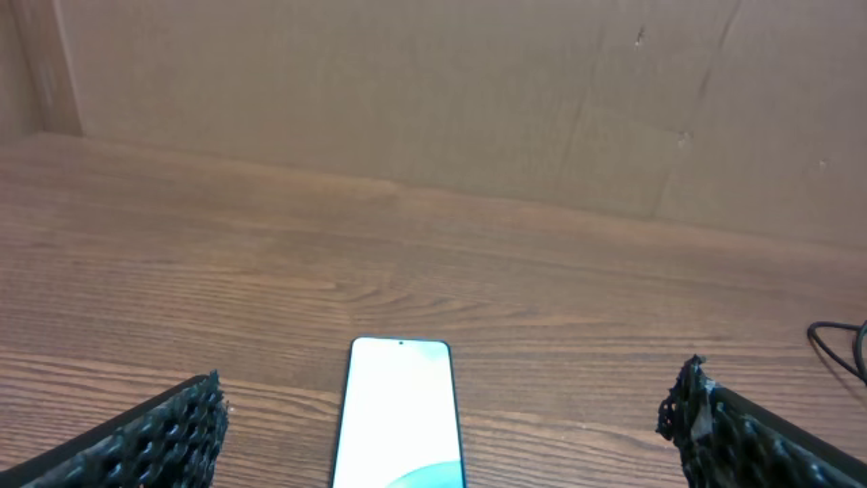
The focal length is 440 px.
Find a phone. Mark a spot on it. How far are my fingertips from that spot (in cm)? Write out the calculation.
Where the fingertips would meet: pixel (430, 400), depth ≈ 9.5 cm
Phone: pixel (398, 438), depth ≈ 26.2 cm
Forward = object depth − fingertip depth = 26.2 − 9.5 = 16.7 cm
Right of the fingertips ≈ -2.0 cm
Down from the fingertips ≈ 8.2 cm
Straight-line distance = √(forward² + right² + down²) = √(16.7² + (-2.0)² + 8.2²) = 18.7 cm
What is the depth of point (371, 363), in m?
0.311
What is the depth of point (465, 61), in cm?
53.3
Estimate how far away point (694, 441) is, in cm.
8.6
